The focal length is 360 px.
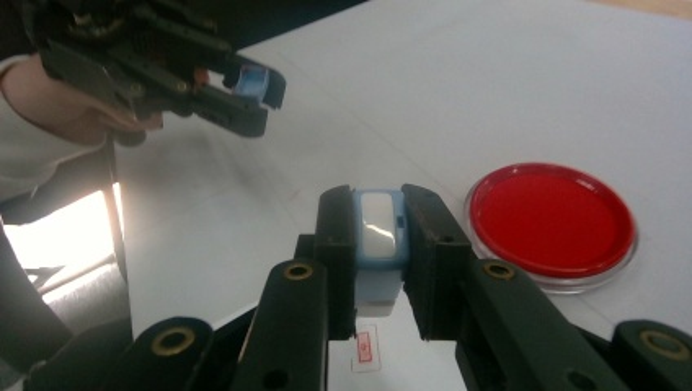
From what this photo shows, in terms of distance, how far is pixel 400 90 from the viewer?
1.043 ft

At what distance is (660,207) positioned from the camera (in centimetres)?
18.9

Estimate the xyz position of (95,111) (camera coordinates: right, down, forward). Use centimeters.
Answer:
(-16.5, -5.5, 23.2)

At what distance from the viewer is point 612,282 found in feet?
0.54

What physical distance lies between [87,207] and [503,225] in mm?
1644

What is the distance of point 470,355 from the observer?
0.07m

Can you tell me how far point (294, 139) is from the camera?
29.4 centimetres

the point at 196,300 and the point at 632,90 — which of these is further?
the point at 632,90

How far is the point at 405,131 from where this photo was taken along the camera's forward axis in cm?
27.6

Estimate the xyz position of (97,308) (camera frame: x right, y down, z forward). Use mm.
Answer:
(-759, 349, 1075)

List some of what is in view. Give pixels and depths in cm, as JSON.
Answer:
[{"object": "blue-and-white stamp", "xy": [377, 237], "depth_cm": 8.6}]

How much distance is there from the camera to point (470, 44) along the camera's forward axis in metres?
0.35

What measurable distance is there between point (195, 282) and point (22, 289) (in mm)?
281

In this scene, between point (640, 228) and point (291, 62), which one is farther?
point (291, 62)

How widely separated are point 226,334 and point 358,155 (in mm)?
212

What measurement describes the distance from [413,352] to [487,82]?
23.8cm

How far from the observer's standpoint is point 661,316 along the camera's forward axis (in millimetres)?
152
